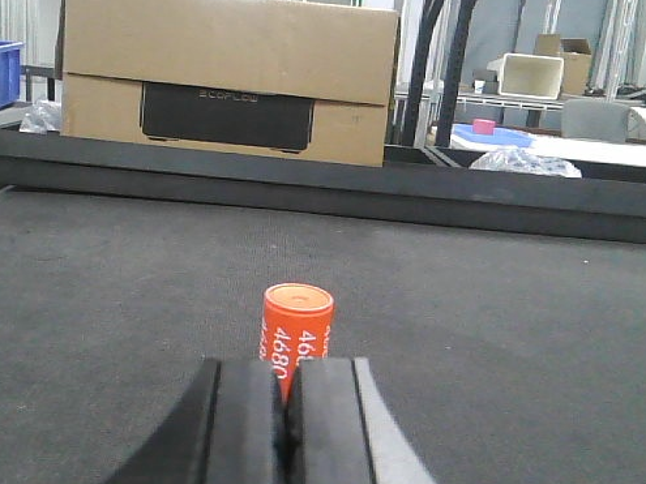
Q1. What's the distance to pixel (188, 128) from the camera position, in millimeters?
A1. Its depth is about 875mm.

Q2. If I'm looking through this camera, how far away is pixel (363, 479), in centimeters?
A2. About 7.9cm.

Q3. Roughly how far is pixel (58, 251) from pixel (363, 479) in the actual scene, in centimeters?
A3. roughly 65.5cm

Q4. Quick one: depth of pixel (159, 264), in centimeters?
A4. It's about 66.3cm away.

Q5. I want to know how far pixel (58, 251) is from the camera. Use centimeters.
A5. 66.8cm or so.

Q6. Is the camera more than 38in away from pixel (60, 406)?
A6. no

